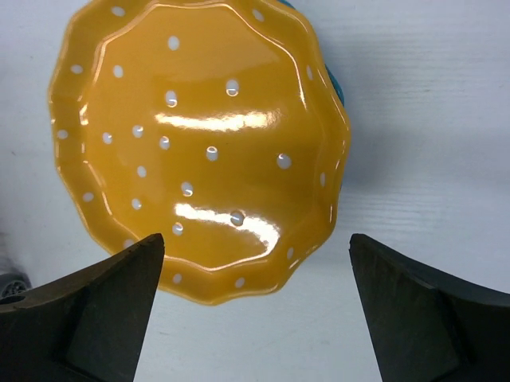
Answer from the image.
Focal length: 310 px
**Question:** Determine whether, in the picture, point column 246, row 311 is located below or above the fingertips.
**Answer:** below

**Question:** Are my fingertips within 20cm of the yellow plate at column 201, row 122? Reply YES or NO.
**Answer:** YES

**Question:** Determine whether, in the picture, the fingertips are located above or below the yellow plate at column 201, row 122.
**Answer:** below

